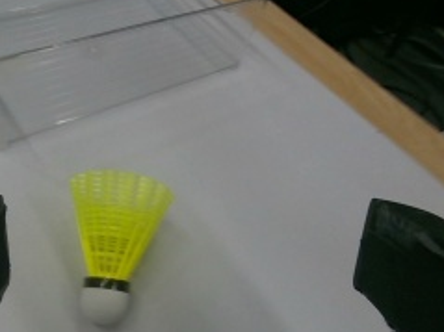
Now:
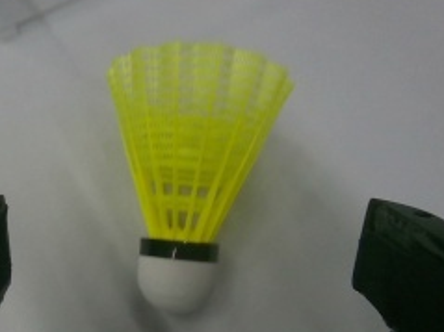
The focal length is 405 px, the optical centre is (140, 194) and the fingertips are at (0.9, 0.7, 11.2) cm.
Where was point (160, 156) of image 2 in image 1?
[98, 229]
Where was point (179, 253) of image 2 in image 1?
[107, 285]
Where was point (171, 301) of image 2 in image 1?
[102, 314]
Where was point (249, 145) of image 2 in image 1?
[147, 226]
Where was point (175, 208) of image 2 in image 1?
[105, 259]
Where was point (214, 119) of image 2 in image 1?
[129, 211]
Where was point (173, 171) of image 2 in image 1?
[105, 238]
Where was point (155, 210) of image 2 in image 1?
[93, 260]
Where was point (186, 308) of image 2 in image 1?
[112, 320]
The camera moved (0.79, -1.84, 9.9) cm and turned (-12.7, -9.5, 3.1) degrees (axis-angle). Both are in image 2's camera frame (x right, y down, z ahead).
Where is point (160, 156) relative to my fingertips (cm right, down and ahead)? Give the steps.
In image 1: (98, 229)
Lens distortion: small
Corrected for the turn = (98, 229) rotated by (12.7, 9.5, -3.1) degrees = (165, 139)
Parallax in y = 139 - 156 = -17 px
Pixels from centre = 139 - 194 = -55 px
Depth = (focal length * move down - pixels from centre * move ahead) / parallax = (405 * (-1.84) - (-55) * 9.9) / (-17) = (-745.2 - (-544.5)) / (-17) = -200.7 / (-17) = 11.8 cm
Right of the camera = (x - centre x) * depth / focal length = (160 - 140) * 11.8 / 405 = 0.6 cm
Down from the camera = (y - centre y) * depth / focal length = (156 - 194) * 11.8 / 405 = -1.1 cm
Offset = (right, down, depth) - fingertips = (0.6, -1.1, 11.8) - (0.9, 0.7, 11.2) = (-0.3, -1.8, 0.6) cm
If I closed now, would that point be between the fingertips? maybe
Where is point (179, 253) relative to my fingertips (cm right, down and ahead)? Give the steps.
In image 1: (107, 285)
Lens distortion: small
Corrected for the turn = (107, 285) rotated by (12.7, 9.5, -3.1) degrees = (177, 193)
Parallax in y = 193 - 253 = -60 px
Pixels from centre = 193 - 194 = -1 px
Depth = (focal length * move down - pixels from centre * move ahead) / parallax = (405 * (-1.84) - (-1) * 9.9) / (-60) = (-745.2 - (-9.9)) / (-60) = -735.3 / (-60) = 12.3 cm
Right of the camera = (x - centre x) * depth / focal length = (179 - 140) * 12.3 / 405 = 1.2 cm
Down from the camera = (y - centre y) * depth / focal length = (253 - 194) * 12.3 / 405 = 1.8 cm
Offset = (right, down, depth) - fingertips = (1.2, 1.8, 12.3) - (0.9, 0.7, 11.2) = (0.3, 1.1, 1.1) cm
If I closed now, would that point be between the fingertips? maybe
